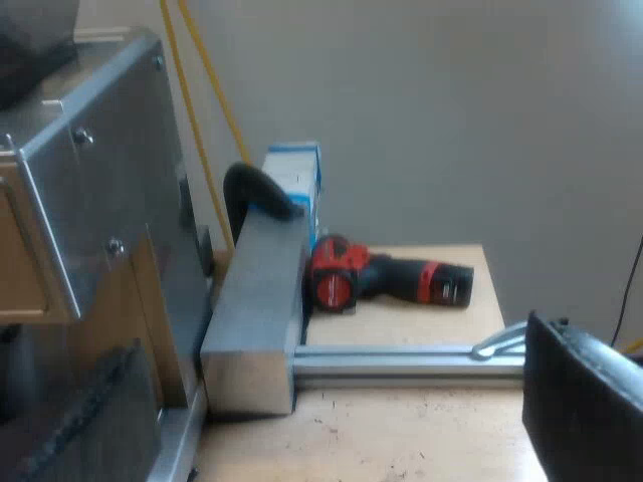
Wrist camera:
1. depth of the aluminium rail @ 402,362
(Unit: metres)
0.603 m.
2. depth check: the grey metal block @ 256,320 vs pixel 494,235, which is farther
Pixel 494,235.
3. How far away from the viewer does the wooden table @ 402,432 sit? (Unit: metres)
0.555 m.
